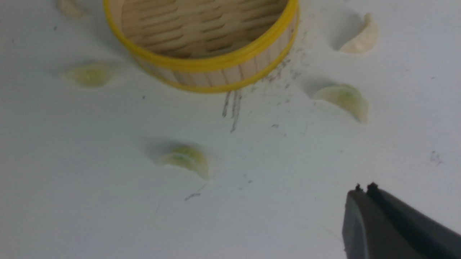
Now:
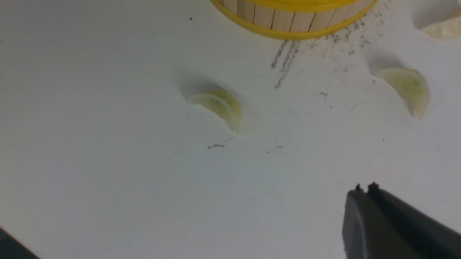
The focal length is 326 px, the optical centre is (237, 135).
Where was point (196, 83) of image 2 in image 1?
[161, 149]
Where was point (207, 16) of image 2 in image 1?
[159, 90]
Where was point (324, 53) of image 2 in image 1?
[264, 92]
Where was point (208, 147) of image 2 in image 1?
[184, 201]
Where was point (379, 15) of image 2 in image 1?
[300, 50]
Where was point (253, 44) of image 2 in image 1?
[203, 101]
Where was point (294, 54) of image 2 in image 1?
[239, 100]
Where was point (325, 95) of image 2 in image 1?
[275, 126]
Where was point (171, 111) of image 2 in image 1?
[145, 179]
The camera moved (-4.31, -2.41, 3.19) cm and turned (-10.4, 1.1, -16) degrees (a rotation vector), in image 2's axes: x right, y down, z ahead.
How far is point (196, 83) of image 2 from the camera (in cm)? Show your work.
Match in image 1: (161, 149)
Lens distortion: small
Without the rotation = (161, 149) rotated by (10.4, -1.1, 16) degrees = (161, 67)
Disparity in x = 161 - 196 = -35 px
Pixels from centre = 161 - 237 = -76 px
Depth = (focal length * move right - pixels from centre * move ahead) / disparity = (326 * (-4.31) - (-76) * 3.19) / (-35) = (-1405.06 - (-242.44)) / (-35) = -1162.62 / (-35) = 33.2 cm
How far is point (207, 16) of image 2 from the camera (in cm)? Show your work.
Match in image 1: (159, 90)
Lens distortion: small
Without the rotation = (159, 90) rotated by (10.4, -1.1, 16) degrees = (173, 6)
Disparity in x = 173 - 207 = -34 px
Pixels from centre = 173 - 237 = -64 px
Depth = (focal length * move right - pixels from centre * move ahead) / disparity = (326 * (-4.31) - (-64) * 3.19) / (-34) = (-1405.06 - (-204.16)) / (-34) = -1200.9 / (-34) = 35.3 cm
